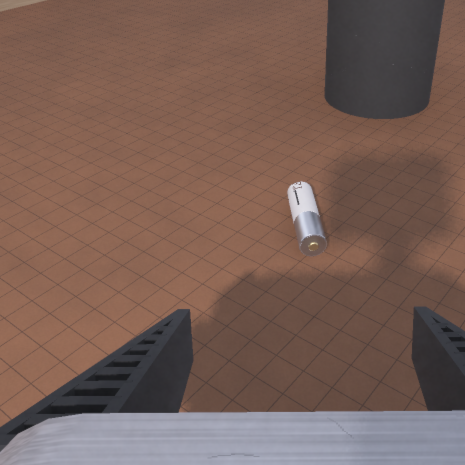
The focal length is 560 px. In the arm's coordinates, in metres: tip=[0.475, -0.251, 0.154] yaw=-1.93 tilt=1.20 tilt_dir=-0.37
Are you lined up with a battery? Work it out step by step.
Battery: pixel (306, 219)
Where the gripper would land if lowered vertically: (299, 445)
Gap right in the picture ≈ 0.004 m
Gap up in the picture ≈ 0.119 m
Picture right, in the arm's axes = (cos(yaw), sin(yaw)) = (cos(-1.93), sin(-1.93)) = (-0.352, -0.936)
Picture up, in the arm's axes = (-sin(yaw), cos(yaw)) = (0.936, -0.352)
Move = gap right · picture right + gap up · picture up = 0.004 · (-0.352, -0.936) + 0.119 · (0.936, -0.352) = (0.110, -0.046) m
Goal = tip + move = (0.475, -0.251) + (0.110, -0.046) = (0.585, -0.297) m
Length of the move = √(0.110² + (-0.046)²) = 0.119 m
Lined up (within 0.02 m)? 0.119 ≥ 0.02, so no
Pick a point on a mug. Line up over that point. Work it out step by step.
Mug: pixel (382, 48)
Where the gripper would land if lowered vertically: (299, 445)
Gap right in the picture ≈ 0.058 m
Gap up in the picture ≈ 0.266 m
Picture right, in the arm's axes = (cos(yaw), sin(yaw)) = (cos(-1.93), sin(-1.93)) = (-0.352, -0.936)
Picture up, in the arm's axes = (-sin(yaw), cos(yaw)) = (0.936, -0.352)
Move = gap right · picture right + gap up · picture up = 0.058 · (-0.352, -0.936) + 0.266 · (0.936, -0.352) = (0.229, -0.148) m
Goal = tip + move = (0.475, -0.251) + (0.229, -0.148) = (0.704, -0.399) m
Length of the move = √(0.229² + (-0.148)²) = 0.273 m
Lined up before the move (within 0.02 m)? 0.273 ≥ 0.02, so no
